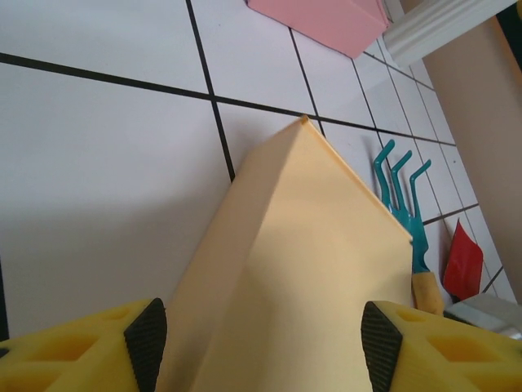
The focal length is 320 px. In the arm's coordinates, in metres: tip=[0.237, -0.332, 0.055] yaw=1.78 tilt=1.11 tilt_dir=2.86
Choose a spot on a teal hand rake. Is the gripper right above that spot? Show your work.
Teal hand rake: pixel (426, 293)
Going straight down, the gripper lands at: (244, 317)
Offset right in the picture: about 0.202 m
Offset up in the picture: about 0.033 m
Picture right, in the arm's axes = (cos(yaw), sin(yaw)) = (cos(1.78), sin(1.78)) = (-0.208, 0.978)
Picture up, in the arm's axes = (-sin(yaw), cos(yaw)) = (-0.978, -0.208)
Move = offset right * picture right + offset up * picture up = 0.202 * (-0.208, 0.978) + 0.033 * (-0.978, -0.208) = (-0.074, 0.191) m
New position = tip + move = (0.237, -0.332) + (-0.074, 0.191) = (0.163, -0.141) m
Length of the move = sqrt((-0.074)^2 + 0.191^2) = 0.205 m
Lined up (within 0.02 m)? 0.205 >= 0.02, so no
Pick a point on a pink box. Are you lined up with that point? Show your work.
Pink box: pixel (347, 26)
Going straight down, the gripper lands at: (244, 317)
Offset right in the picture: about 0.112 m
Offset up in the picture: about 0.245 m
Picture right, in the arm's axes = (cos(yaw), sin(yaw)) = (cos(1.78), sin(1.78)) = (-0.208, 0.978)
Picture up, in the arm's axes = (-sin(yaw), cos(yaw)) = (-0.978, -0.208)
Move = offset right * picture right + offset up * picture up = 0.112 * (-0.208, 0.978) + 0.245 * (-0.978, -0.208) = (-0.263, 0.059) m
New position = tip + move = (0.237, -0.332) + (-0.263, 0.059) = (-0.026, -0.273) m
Length of the move = sqrt((-0.263)^2 + 0.059^2) = 0.270 m
Lined up (within 0.02 m)? 0.270 >= 0.02, so no
